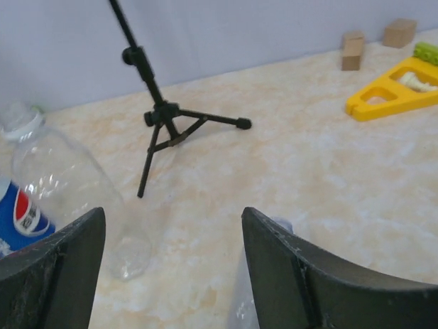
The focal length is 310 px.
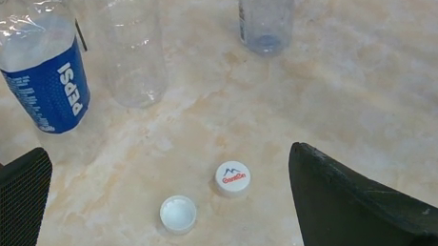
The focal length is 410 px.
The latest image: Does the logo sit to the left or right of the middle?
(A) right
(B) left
B

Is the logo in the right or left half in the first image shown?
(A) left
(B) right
A

